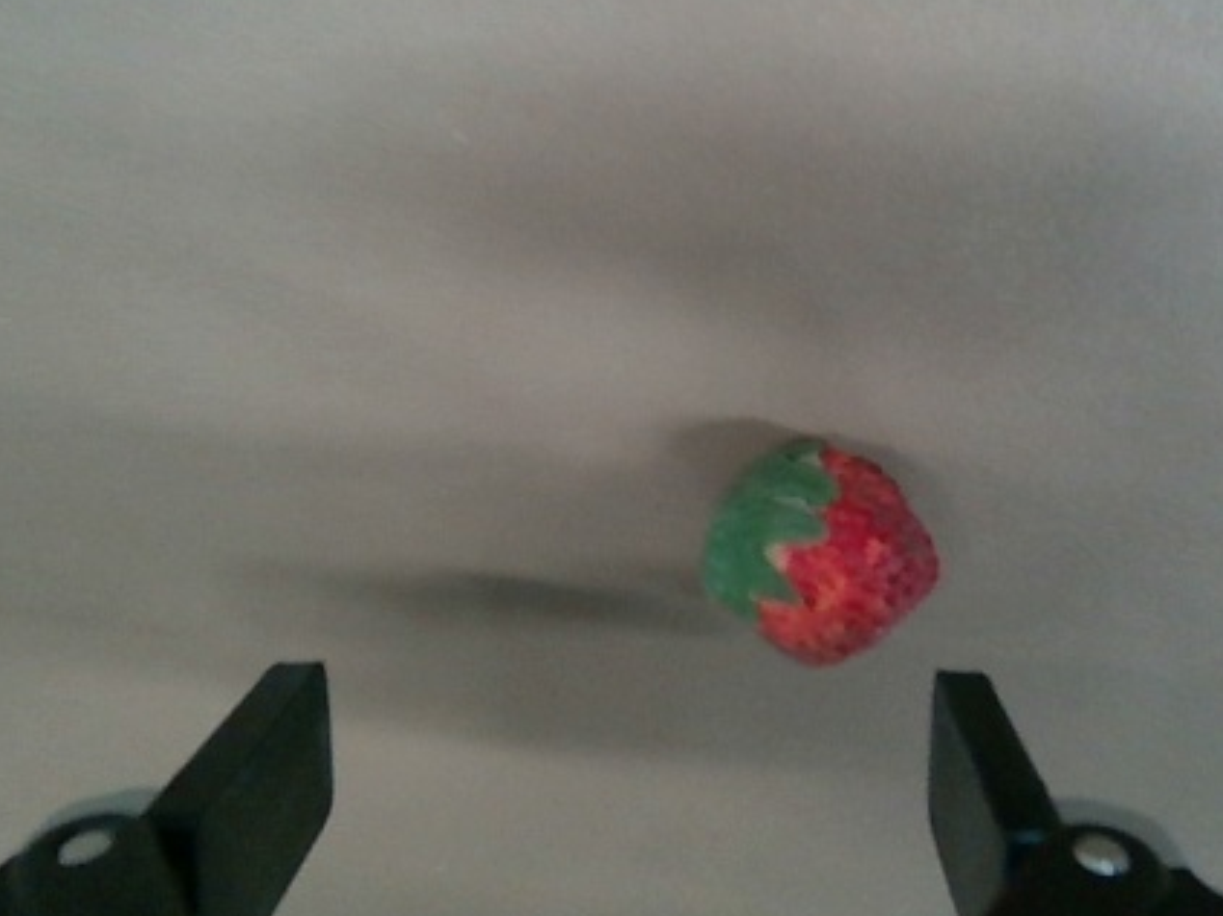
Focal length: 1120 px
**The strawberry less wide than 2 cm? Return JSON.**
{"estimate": false}

